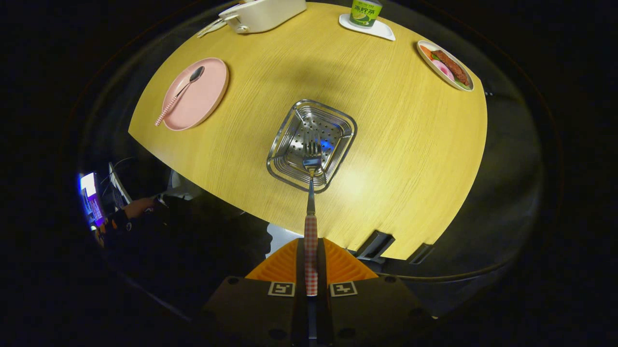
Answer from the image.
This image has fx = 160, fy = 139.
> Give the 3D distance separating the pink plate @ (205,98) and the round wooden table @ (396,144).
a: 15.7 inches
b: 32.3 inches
a
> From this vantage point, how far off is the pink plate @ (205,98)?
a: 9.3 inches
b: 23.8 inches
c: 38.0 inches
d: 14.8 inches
a
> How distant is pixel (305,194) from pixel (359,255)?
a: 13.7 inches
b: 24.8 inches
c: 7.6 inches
c
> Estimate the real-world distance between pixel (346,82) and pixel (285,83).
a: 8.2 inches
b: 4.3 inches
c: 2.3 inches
b
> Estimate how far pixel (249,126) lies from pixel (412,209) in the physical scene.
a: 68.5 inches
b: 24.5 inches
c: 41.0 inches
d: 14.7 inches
d
